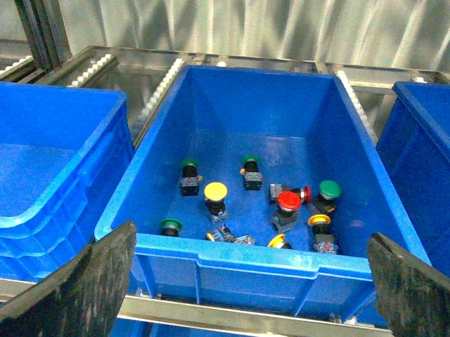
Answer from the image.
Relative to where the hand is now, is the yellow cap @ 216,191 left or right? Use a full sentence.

Relative to the gripper, the yellow cap @ 216,191 is on the left.

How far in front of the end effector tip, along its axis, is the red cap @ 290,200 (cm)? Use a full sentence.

Depth-wise, along the approach, the red cap @ 290,200 lies in front of the fingers by 31.7 centimetres.

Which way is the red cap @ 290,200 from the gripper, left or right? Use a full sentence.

Relative to my fingers, the red cap @ 290,200 is on my right.

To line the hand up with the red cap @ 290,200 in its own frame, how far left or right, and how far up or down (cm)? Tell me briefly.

You'd move 10.5 centimetres to the right and 21.4 centimetres down.

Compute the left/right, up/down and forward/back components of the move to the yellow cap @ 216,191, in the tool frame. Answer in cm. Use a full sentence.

It's 2.2 centimetres to the left, 20.9 centimetres down and 33.8 centimetres forward.

